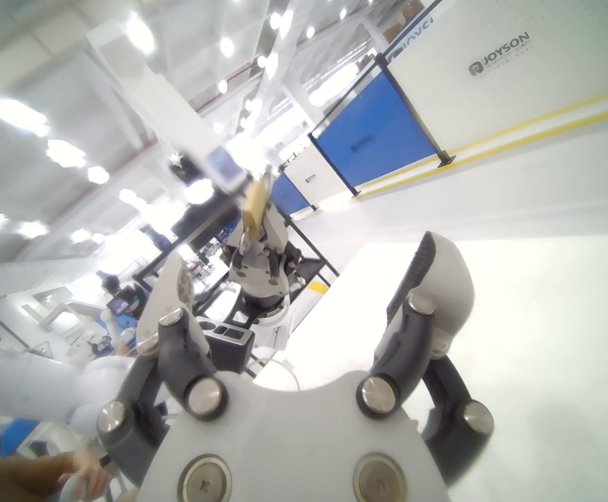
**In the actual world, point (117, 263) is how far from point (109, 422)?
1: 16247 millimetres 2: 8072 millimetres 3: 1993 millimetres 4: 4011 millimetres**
2

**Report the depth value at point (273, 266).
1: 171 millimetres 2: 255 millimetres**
2

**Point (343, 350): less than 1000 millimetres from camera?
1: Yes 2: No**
1

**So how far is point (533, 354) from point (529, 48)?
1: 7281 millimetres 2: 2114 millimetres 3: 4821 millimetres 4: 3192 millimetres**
2

